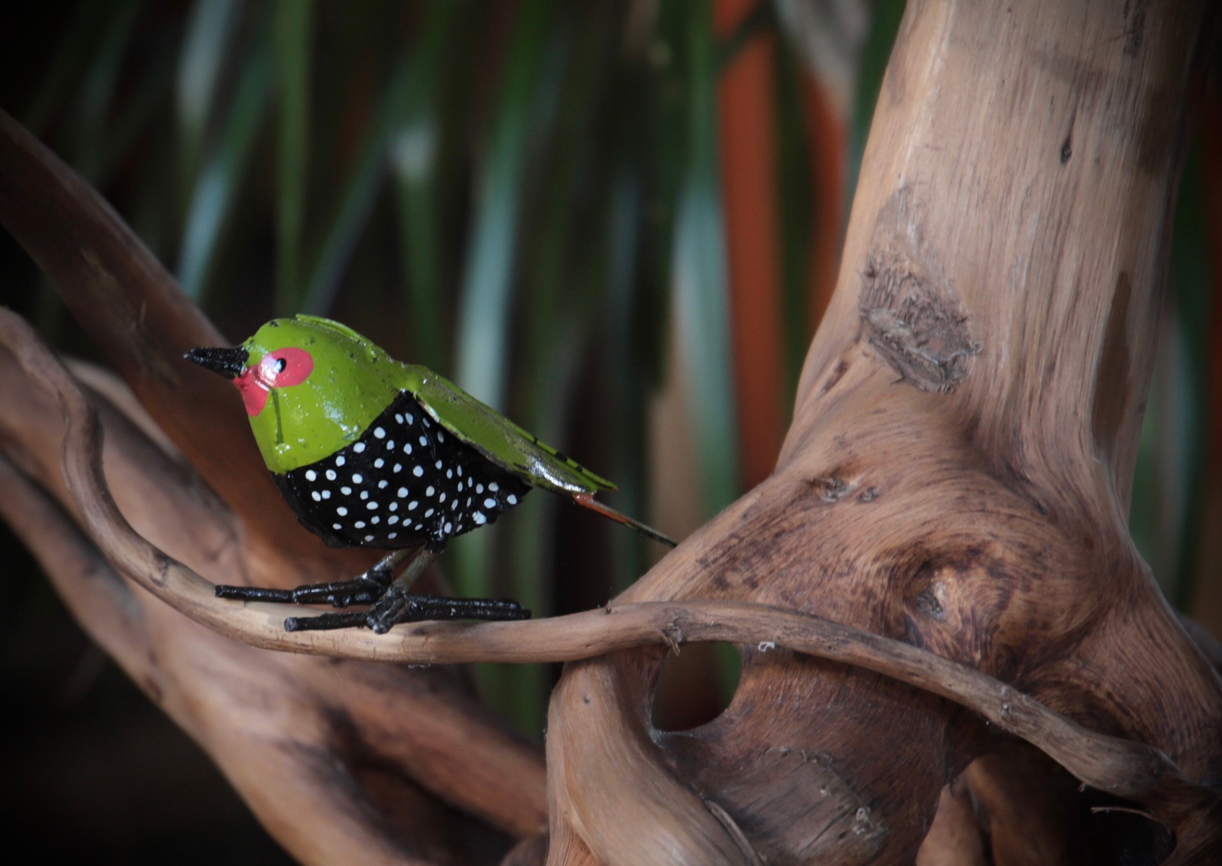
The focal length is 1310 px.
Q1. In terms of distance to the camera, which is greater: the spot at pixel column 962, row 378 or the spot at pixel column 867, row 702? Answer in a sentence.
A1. I think the spot at pixel column 962, row 378.

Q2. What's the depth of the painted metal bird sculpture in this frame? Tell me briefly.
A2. Estimated at 34.8 cm.

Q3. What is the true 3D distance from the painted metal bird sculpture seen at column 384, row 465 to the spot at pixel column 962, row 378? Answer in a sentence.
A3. My estimate is 19.7 cm.

